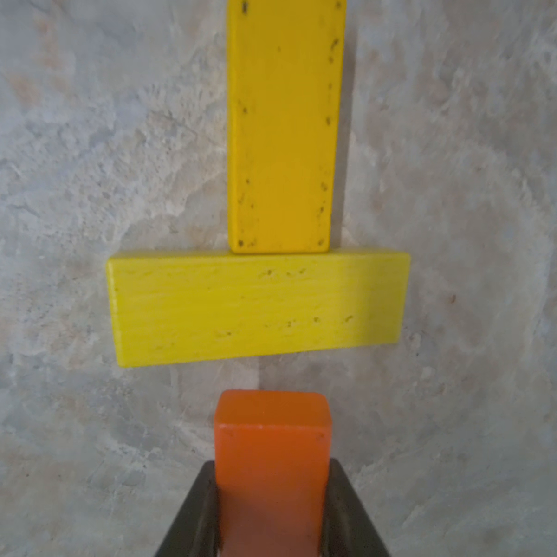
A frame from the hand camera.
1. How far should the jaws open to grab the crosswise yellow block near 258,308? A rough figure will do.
A grasp on the crosswise yellow block near 258,308 requires a jaw opening of about 3 cm.
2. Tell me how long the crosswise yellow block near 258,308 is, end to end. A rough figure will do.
Lengthwise, the crosswise yellow block near 258,308 comes in at around 9 cm.
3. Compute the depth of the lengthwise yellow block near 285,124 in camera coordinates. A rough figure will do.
The estimated depth of the lengthwise yellow block near 285,124 from the camera is 8 cm.
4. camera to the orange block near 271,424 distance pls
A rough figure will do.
The orange block near 271,424 is at a depth of 8 cm.
